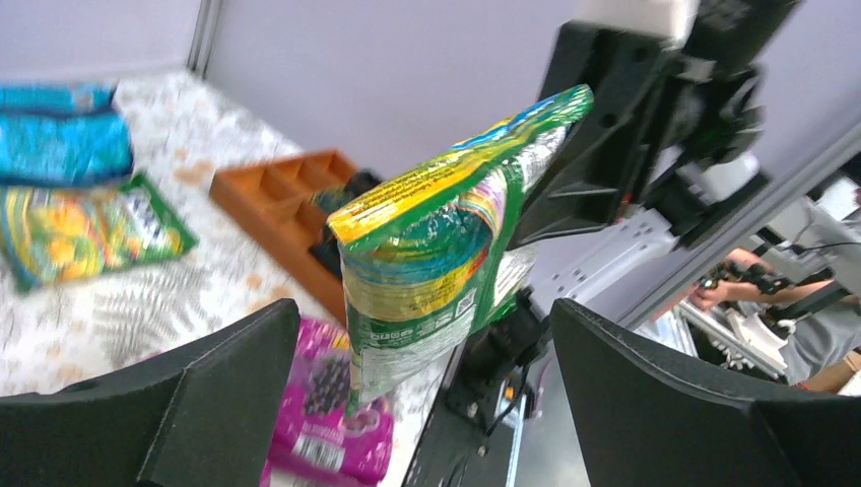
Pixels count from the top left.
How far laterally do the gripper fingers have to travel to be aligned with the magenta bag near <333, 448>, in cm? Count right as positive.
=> -8.9
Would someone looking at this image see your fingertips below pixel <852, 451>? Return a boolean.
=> False
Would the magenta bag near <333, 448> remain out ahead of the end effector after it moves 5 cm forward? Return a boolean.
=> False
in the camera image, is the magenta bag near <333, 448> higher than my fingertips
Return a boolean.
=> False
